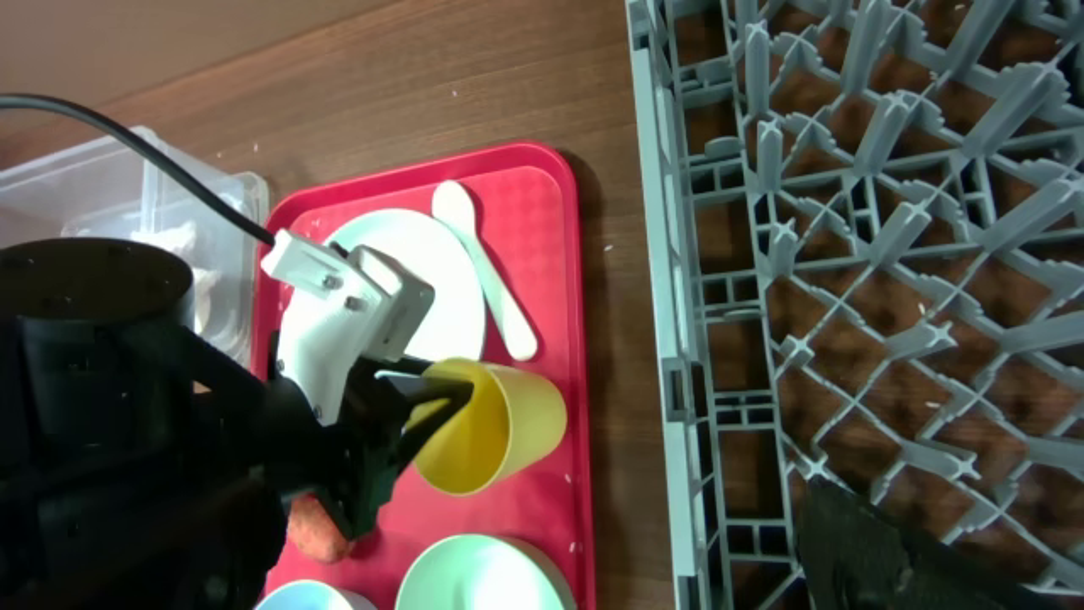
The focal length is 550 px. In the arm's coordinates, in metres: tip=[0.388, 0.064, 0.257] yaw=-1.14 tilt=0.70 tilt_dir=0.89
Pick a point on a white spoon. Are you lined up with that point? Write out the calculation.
White spoon: at (453, 205)
Going straight down, the gripper lands at: (667, 445)
Gap right in the image ≈ -0.165 m
Gap up in the image ≈ 0.167 m
Image right, in the arm's axes = (cos(yaw), sin(yaw)) = (cos(-1.14), sin(-1.14)) = (0.418, -0.909)
Image up, in the arm's axes = (-sin(yaw), cos(yaw)) = (0.909, 0.418)
Move = gap right × image right + gap up × image up = -0.165 × (0.418, -0.909) + 0.167 × (0.909, 0.418) = (0.083, 0.220) m
Goal = tip + move = (0.388, 0.064) + (0.083, 0.220) = (0.471, 0.284) m
Distance to move = √(0.083² + 0.220²) = 0.235 m
Lined up (within 0.02 m)? 0.235 ≥ 0.02, so no
